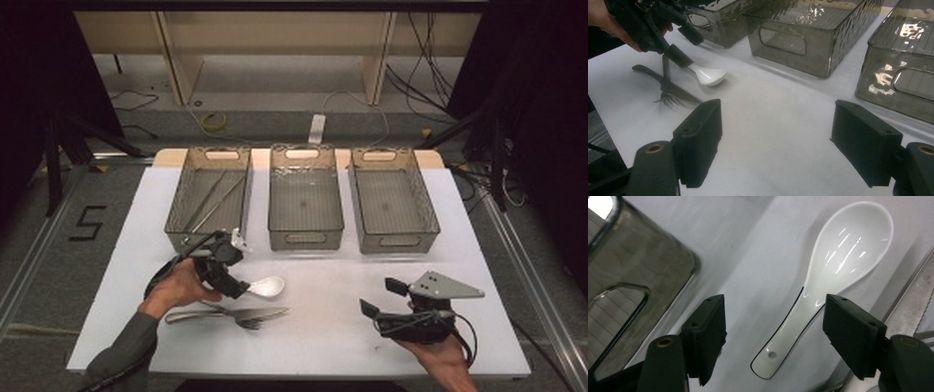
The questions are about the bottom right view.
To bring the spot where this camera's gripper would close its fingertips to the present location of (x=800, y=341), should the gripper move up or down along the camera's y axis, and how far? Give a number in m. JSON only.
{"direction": "down", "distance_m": 0.027}

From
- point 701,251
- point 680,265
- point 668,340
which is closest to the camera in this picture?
point 668,340

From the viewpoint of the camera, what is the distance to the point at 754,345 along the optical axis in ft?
0.425

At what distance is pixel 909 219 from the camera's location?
0.128 m

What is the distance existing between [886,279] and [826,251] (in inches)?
1.87

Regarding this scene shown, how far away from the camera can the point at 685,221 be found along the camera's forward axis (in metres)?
0.145

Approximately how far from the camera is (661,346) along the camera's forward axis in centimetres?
6.1

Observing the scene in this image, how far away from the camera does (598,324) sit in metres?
0.139

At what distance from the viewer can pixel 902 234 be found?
0.127 meters

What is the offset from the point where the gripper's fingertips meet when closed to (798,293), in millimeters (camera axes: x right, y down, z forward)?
(18, -8, 17)

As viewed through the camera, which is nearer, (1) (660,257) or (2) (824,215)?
(1) (660,257)

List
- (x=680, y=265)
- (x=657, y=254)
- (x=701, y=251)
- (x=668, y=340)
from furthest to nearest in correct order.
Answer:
(x=701, y=251)
(x=680, y=265)
(x=657, y=254)
(x=668, y=340)

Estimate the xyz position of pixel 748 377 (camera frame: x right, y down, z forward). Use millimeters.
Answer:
(-9, 60, 128)

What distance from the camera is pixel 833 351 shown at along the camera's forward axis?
124mm

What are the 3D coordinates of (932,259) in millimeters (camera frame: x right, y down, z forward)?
(110, -23, 114)

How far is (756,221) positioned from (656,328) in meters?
0.114

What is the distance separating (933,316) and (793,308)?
0.094m

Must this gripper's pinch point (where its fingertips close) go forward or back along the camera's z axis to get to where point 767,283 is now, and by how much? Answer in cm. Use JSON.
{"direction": "forward", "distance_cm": 2.0}

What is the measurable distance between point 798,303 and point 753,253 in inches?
2.01

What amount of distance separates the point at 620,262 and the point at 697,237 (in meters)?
0.074

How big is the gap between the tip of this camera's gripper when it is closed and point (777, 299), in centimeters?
1.9

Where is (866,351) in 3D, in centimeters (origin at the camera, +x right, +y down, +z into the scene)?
(4.0, 2.2, 6.7)

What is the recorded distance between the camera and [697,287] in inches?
5.45

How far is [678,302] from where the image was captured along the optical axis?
138mm

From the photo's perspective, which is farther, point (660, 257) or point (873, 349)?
point (660, 257)

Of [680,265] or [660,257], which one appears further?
[680,265]

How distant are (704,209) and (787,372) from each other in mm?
143
